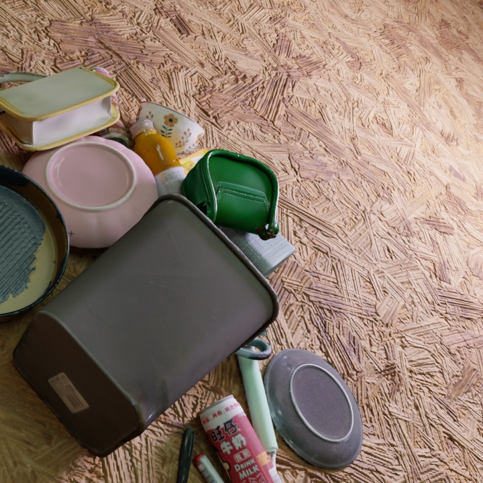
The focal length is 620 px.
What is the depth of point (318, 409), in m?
0.857
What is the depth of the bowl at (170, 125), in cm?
98.8
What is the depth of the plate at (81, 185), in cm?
83.2
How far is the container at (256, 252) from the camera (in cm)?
92.7
